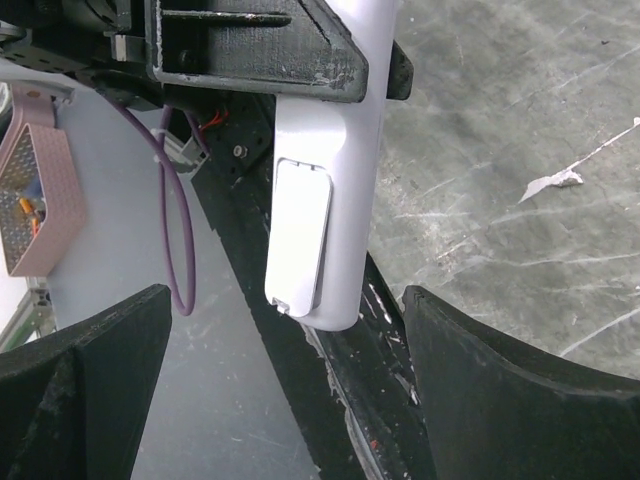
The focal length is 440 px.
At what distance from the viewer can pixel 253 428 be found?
37.7cm

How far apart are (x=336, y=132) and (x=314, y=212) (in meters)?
0.03

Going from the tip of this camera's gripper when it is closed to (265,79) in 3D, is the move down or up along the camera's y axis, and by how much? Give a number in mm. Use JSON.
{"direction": "up", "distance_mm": 75}

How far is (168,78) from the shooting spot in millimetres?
161

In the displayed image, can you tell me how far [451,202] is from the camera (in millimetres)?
284

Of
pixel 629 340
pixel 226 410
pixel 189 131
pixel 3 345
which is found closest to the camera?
pixel 629 340

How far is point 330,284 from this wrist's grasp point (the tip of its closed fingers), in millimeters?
29

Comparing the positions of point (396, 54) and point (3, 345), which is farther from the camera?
point (3, 345)

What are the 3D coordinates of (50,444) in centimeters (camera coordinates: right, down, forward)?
(-4.9, 3.7, 7.6)

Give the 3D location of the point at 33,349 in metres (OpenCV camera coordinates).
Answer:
(-0.059, 0.023, 0.086)

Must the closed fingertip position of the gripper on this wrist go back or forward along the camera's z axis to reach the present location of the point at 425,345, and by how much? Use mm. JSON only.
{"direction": "back", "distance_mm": 27}

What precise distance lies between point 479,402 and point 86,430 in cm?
8.1

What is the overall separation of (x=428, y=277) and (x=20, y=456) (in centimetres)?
25.4

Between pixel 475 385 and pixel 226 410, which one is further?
pixel 226 410

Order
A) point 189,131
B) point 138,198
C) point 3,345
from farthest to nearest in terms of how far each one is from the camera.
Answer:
point 3,345, point 138,198, point 189,131

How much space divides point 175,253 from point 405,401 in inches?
11.08

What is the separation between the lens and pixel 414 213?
0.983ft

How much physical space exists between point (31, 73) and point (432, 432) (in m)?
0.40

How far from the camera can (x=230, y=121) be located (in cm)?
40.2

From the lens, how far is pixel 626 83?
9.10 inches

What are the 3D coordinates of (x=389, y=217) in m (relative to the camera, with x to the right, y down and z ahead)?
(0.049, -0.016, 0.311)

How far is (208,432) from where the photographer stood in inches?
16.26

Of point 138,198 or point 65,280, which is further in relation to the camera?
point 65,280

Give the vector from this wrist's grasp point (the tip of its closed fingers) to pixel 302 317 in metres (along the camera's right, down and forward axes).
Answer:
(0.005, 0.014, 0.032)

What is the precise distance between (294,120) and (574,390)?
0.427ft

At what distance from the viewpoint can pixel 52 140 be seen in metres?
0.61

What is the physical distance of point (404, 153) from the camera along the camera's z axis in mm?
306
